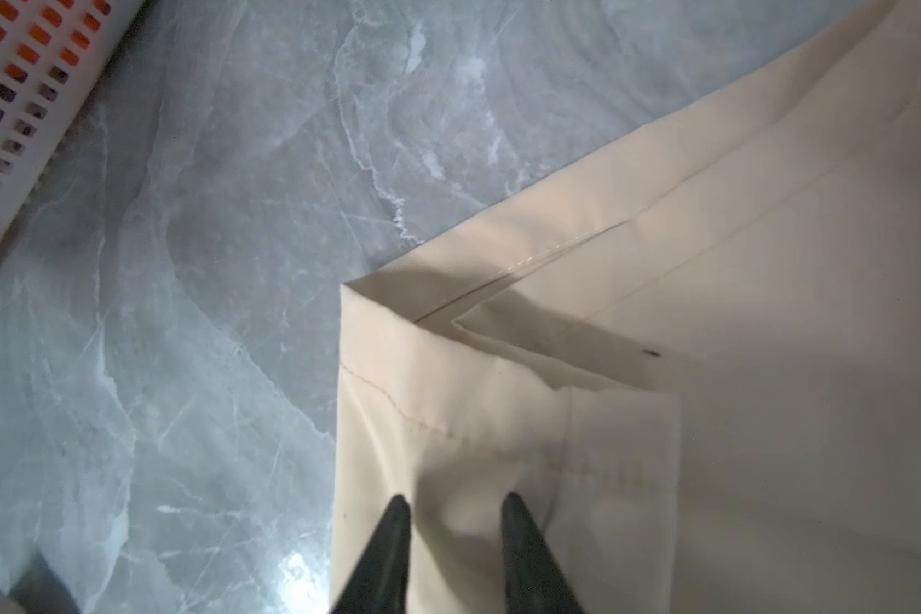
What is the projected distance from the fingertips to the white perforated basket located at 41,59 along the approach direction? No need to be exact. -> Only counting the approach direction, the white perforated basket located at 41,59 is forward of the fingertip plane by 16 cm.
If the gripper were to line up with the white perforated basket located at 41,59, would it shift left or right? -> To grasp the white perforated basket located at 41,59, the jaws have to slide left.
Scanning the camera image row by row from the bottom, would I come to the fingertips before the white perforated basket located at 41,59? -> Yes.
